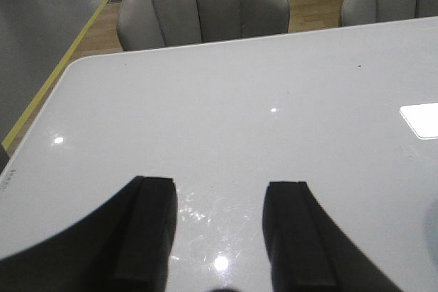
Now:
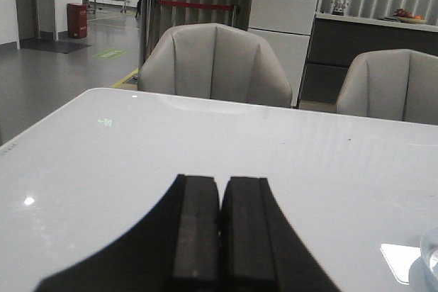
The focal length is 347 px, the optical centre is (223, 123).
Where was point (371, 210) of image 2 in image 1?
[388, 170]
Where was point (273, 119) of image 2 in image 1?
[273, 56]
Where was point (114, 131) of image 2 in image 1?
[107, 121]
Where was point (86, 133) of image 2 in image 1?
[79, 132]
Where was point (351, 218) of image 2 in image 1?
[368, 187]
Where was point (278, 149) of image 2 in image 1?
[283, 103]
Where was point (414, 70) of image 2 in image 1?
out of view
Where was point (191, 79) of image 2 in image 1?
[175, 13]
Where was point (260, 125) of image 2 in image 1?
[259, 70]
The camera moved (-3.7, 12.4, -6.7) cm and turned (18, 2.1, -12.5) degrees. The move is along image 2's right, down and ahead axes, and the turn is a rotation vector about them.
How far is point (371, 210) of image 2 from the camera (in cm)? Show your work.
In image 1: (388, 170)
Lens distortion: small
Corrected for the turn = (388, 170) rotated by (-18, -2.1, 12.5) degrees = (363, 326)
Disparity in y = 326 − 210 = 116 px
Pixels from centre = 326 − 123 = 203 px
Depth = (focal length × move down − pixels from centre × move ahead) / disparity = (347 × 12.4 − 203 × (-6.7)) / 116 = (4302.8 − (-1360.1)) / 116 = 5662.9 / 116 = 48.8 cm
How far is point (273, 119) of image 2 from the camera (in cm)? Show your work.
In image 1: (273, 56)
Lens distortion: small
Corrected for the turn = (273, 56) rotated by (-18, -2.1, 12.5) degrees = (261, 176)
Disparity in y = 176 − 119 = 57 px
Pixels from centre = 176 − 123 = 53 px
Depth = (focal length × move down − pixels from centre × move ahead) / disparity = (347 × 12.4 − 53 × (-6.7)) / 57 = (4302.8 − (-355.1)) / 57 = 4657.9 / 57 = 81.7 cm
